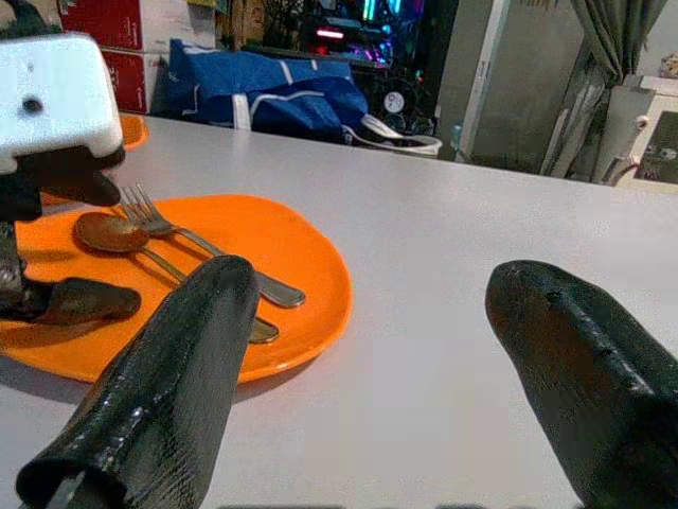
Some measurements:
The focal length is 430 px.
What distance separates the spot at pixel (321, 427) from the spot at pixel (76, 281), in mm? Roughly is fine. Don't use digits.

One hundred thirty-two millimetres.

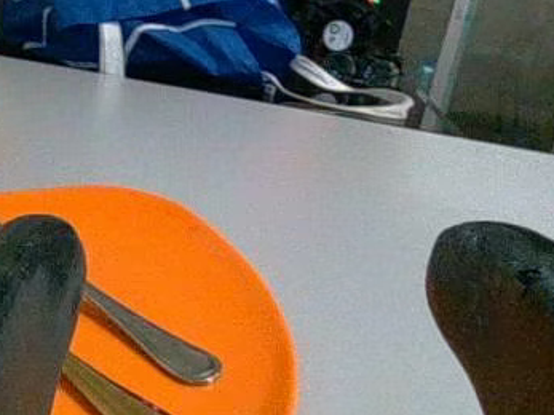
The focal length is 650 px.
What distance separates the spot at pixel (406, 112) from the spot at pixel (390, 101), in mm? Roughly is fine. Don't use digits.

Thirty-two millimetres.

